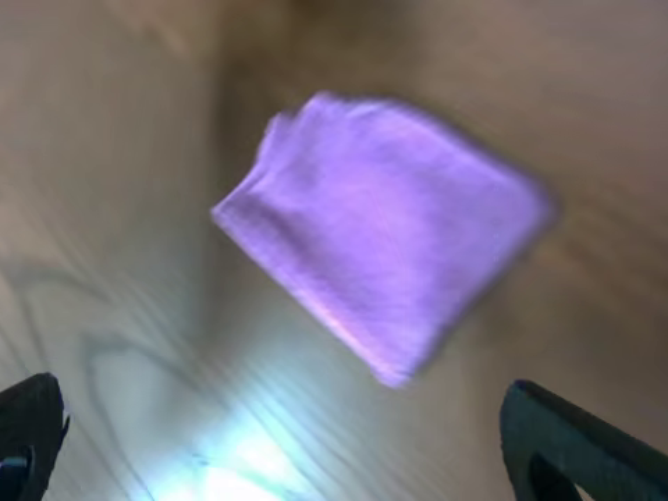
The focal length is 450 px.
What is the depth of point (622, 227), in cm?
24.4
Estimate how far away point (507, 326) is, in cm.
25.0
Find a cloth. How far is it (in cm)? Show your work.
Position in the image: (375, 213)
Edge pixels: (271, 122), (474, 297)
Apparent size = sqrt((474 - 271)**2 + (297 - 122)**2) = 268 px
Physical size ~ 14.8 cm
Distance from the camera = focal length * physical size / apparent size = 450 * 14.8 / 268 = 24.9 cm
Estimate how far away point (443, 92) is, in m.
0.288
